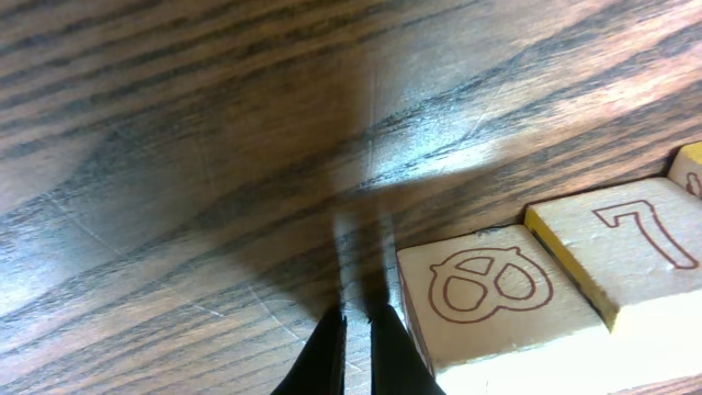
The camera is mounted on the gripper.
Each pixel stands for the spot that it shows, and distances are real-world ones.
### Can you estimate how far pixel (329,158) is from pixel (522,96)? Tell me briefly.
Straight-line distance, pixel (522,96) to pixel (329,158): 3.6 centimetres.

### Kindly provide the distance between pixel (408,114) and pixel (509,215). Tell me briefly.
Straight-line distance, pixel (408,114) to pixel (509,215): 3.6 centimetres.

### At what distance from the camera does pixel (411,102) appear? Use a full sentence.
The range from the camera to pixel (411,102) is 6.1 centimetres.

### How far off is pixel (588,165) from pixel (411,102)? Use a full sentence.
The segment joining pixel (411,102) and pixel (588,165) has a length of 4.2 centimetres.

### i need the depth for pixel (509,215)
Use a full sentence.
The estimated depth of pixel (509,215) from the camera is 8.0 centimetres.

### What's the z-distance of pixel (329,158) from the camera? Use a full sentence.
Seen from the camera, pixel (329,158) lies at a depth of 6.6 centimetres.

